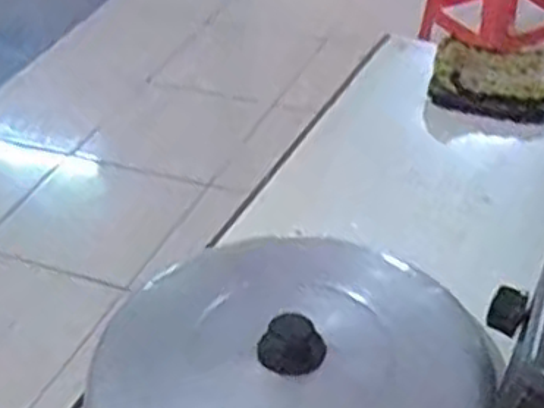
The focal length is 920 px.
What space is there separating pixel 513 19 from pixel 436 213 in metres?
1.766

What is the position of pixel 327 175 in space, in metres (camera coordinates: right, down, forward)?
(0.065, -0.033, 1.076)

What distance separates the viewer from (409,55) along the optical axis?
1.244m

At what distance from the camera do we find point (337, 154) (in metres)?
1.091

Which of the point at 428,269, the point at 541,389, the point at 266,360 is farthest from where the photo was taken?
the point at 428,269

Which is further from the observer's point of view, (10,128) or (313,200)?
(10,128)

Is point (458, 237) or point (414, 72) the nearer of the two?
point (458, 237)

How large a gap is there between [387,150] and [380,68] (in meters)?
0.187

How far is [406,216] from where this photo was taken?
1.037 m

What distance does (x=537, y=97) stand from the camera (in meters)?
1.157

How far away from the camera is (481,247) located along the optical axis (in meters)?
1.025

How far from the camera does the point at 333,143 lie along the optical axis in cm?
111.1

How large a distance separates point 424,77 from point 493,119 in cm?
11.4

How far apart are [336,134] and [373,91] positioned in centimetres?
11.2

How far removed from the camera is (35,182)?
7.616 ft

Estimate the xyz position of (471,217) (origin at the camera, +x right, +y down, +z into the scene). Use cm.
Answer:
(22.2, 1.6, 102.3)

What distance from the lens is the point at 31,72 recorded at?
2.823 meters

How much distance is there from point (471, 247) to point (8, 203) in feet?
4.839

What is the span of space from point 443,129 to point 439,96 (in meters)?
0.071

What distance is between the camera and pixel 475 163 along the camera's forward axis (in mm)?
1071

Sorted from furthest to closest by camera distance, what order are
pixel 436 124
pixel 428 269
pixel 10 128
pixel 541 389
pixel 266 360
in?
pixel 10 128 > pixel 436 124 > pixel 428 269 > pixel 266 360 > pixel 541 389

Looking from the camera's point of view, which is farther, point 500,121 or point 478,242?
point 500,121

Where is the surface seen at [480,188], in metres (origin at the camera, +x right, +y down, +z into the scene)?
(0.234, -0.017, 1.035)
